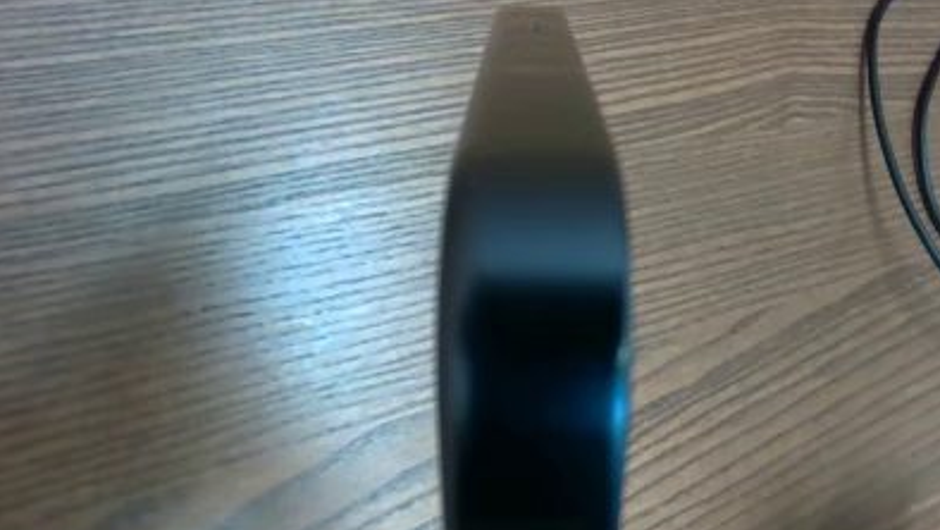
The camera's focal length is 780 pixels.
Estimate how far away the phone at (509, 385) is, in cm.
4.7
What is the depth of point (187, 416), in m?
0.250
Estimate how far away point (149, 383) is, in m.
0.246
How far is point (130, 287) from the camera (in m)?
0.243
